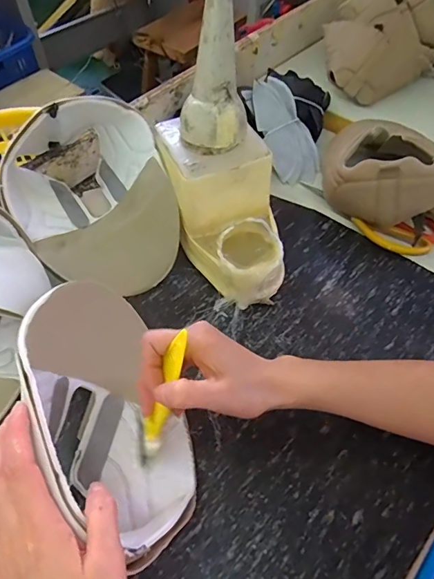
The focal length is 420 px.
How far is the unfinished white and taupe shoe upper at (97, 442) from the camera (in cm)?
33.3
